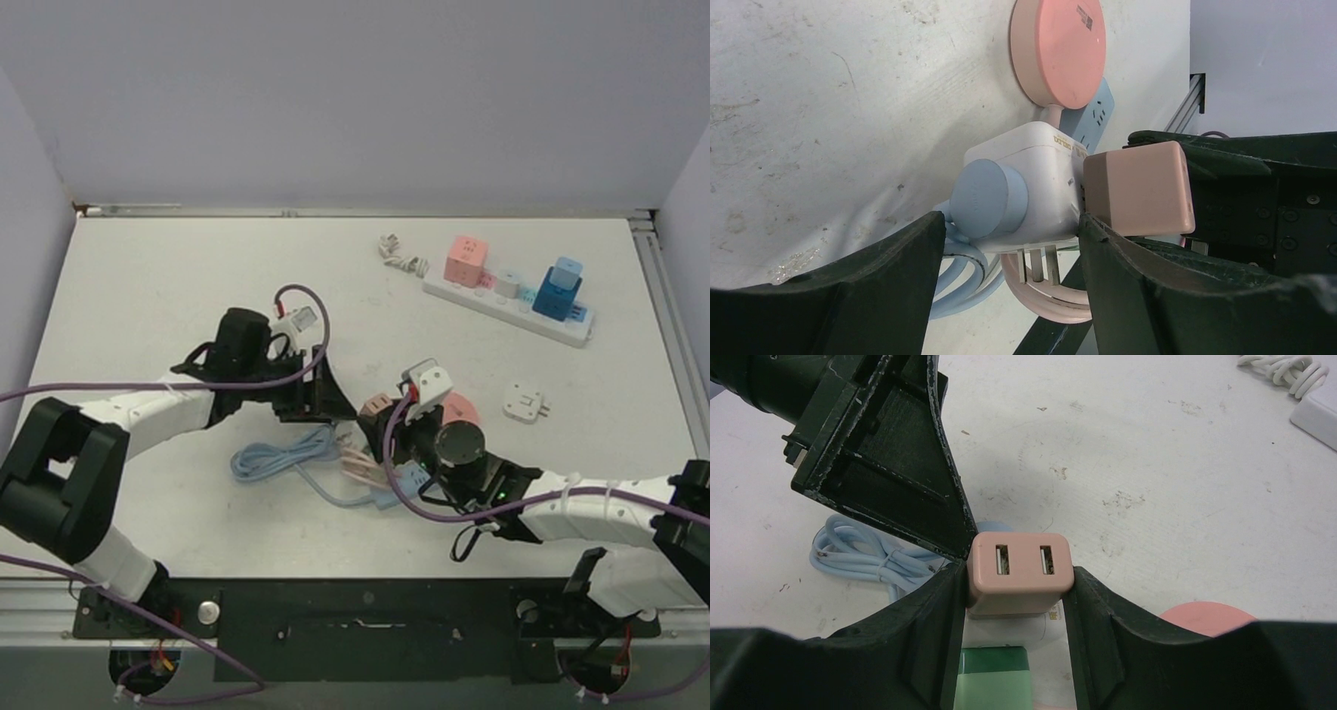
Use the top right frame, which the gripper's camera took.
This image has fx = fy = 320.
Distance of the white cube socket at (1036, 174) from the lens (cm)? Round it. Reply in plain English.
Relative to the camera, the white cube socket at (1036, 174) sits at a depth of 15 cm.

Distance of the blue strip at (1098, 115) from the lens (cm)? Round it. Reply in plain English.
Relative to the camera, the blue strip at (1098, 115) sits at a depth of 31 cm.

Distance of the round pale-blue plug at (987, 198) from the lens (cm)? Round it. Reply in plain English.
Relative to the camera, the round pale-blue plug at (987, 198) sits at a depth of 14 cm.

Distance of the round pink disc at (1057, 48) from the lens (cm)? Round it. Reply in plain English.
Relative to the camera, the round pink disc at (1057, 48) sits at a depth of 24 cm.

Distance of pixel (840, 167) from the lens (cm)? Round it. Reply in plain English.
Relative to the camera, pixel (840, 167) sits at a depth of 16 cm.

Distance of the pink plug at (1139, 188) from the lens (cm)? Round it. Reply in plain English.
Relative to the camera, the pink plug at (1139, 188) sits at a depth of 14 cm.

